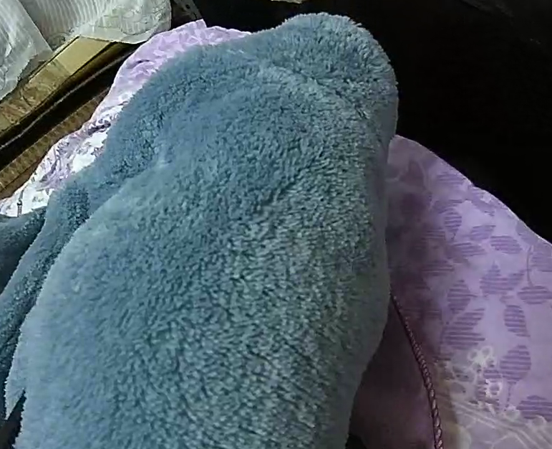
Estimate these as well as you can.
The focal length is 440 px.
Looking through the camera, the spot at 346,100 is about 119 millimeters away.
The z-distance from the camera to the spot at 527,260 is 134 millimeters.
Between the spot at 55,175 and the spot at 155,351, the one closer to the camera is the spot at 155,351.
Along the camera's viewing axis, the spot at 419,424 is 112 millimeters out.
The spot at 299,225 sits 90 millimeters from the camera.
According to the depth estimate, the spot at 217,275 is 81 millimeters from the camera.
